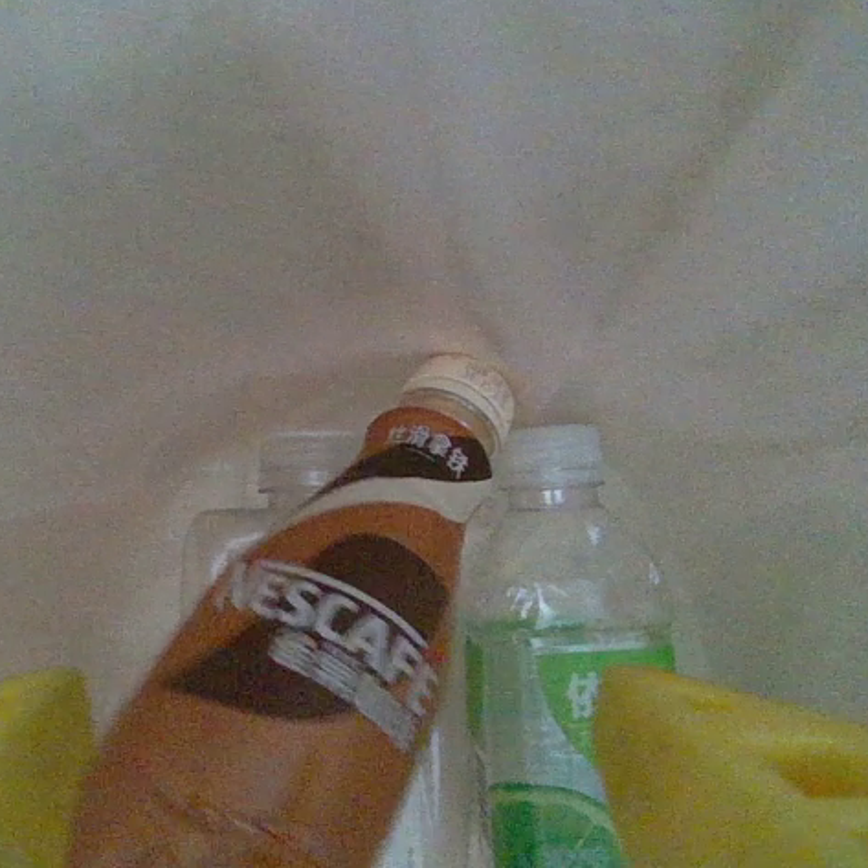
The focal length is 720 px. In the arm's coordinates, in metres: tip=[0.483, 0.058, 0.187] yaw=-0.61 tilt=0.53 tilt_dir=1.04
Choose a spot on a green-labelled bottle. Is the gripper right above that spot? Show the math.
Green-labelled bottle: at (556, 685)
Where the gripper would land: (359, 562)
Gap right in the image ≈ 0.057 m
Gap up in the image ≈ -0.030 m
Image right, in the arm's axes = (cos(yaw), sin(yaw)) = (cos(-0.61), sin(-0.61)) = (0.820, -0.573)
Image up, in the arm's axes = (-sin(yaw), cos(yaw)) = (0.573, 0.820)
Move = gap right × image right + gap up × image up = 0.057 × (0.820, -0.573) + (-0.030) × (0.573, 0.820) = (0.030, -0.057) m
Target = tip + move = (0.483, 0.058) + (0.030, -0.057) = (0.513, 0.001) m
Distance to move = √(0.030² + (-0.057)²) = 0.064 m
Lined up (within 0.02 m)? 0.064 ≥ 0.02, so no
